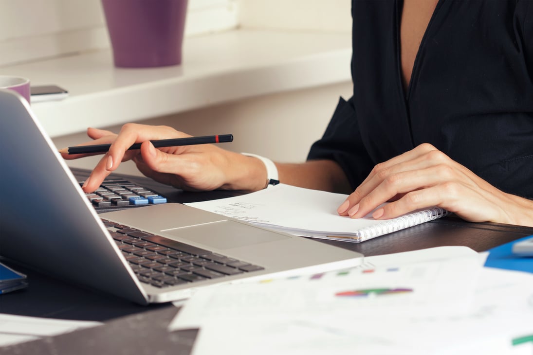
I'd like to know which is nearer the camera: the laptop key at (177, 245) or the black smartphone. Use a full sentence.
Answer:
Weighing the laptop key at (177, 245) against the black smartphone for camera distance, the nearer is the laptop key.
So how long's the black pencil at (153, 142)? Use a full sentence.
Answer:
The span of the black pencil at (153, 142) along its longest direction is 176 mm.
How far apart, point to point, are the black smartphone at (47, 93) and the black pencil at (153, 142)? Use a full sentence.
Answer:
As the crow flies, the black smartphone at (47, 93) to the black pencil at (153, 142) is 402 mm.
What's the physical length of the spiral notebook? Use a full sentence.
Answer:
The actual length of the spiral notebook is close to 236 mm.
